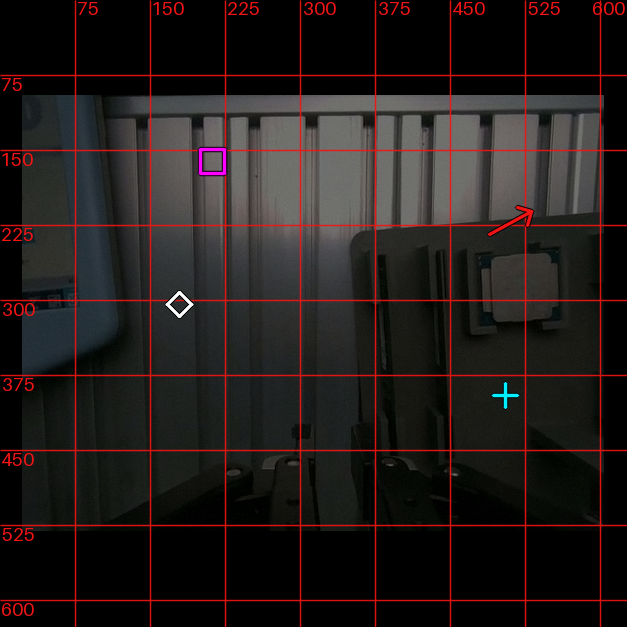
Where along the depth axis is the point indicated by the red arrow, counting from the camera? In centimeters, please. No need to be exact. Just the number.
24
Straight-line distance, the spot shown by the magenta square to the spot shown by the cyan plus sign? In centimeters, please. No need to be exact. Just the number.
26
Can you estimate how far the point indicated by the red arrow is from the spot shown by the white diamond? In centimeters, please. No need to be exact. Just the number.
25
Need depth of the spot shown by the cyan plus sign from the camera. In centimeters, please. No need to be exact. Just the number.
25
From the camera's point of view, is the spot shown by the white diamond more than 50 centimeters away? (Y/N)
N
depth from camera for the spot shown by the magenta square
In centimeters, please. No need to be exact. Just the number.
25
